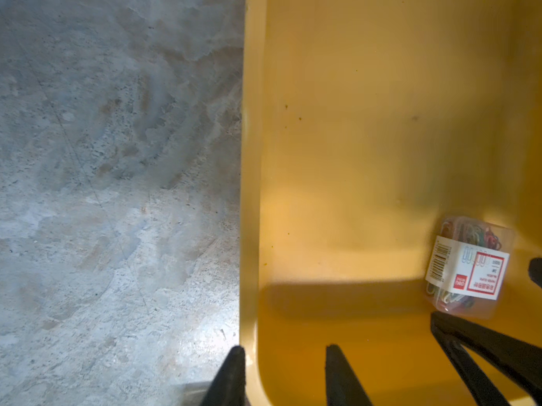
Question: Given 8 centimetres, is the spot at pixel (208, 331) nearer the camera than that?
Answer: No

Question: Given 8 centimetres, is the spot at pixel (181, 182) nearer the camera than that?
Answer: No

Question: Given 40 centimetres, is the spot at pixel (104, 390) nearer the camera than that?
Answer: Yes

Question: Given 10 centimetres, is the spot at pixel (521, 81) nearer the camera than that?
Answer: No

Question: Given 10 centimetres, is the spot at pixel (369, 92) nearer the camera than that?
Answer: No

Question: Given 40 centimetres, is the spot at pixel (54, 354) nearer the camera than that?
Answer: Yes

